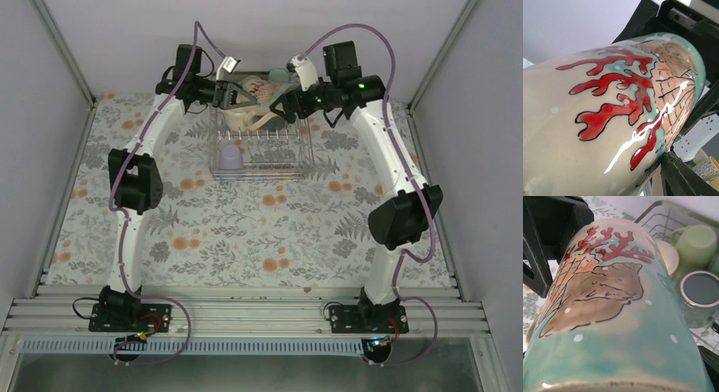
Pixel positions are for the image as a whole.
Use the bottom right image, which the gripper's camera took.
Relative to the fingertips, is the pale green mug at [695, 244] or the upside-down dark grey-green mug at [701, 294] nearer?
A: the pale green mug
B: the upside-down dark grey-green mug
B
my fingertips and the cream cup at [668, 257]: how far apart?
A: 16 cm
B: 29 cm
B
